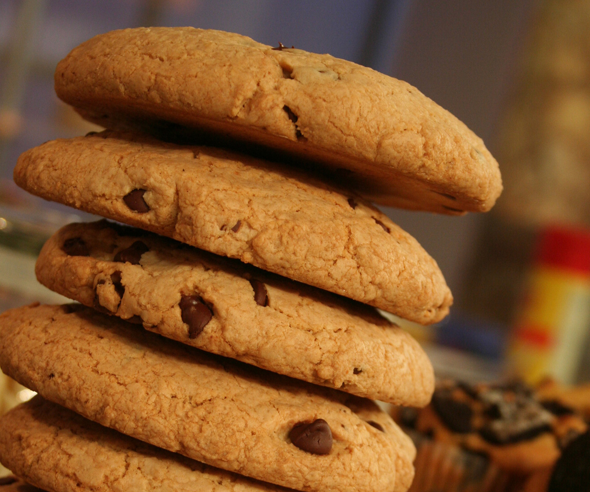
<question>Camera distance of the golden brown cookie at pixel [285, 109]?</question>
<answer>18.4 centimeters or so.</answer>
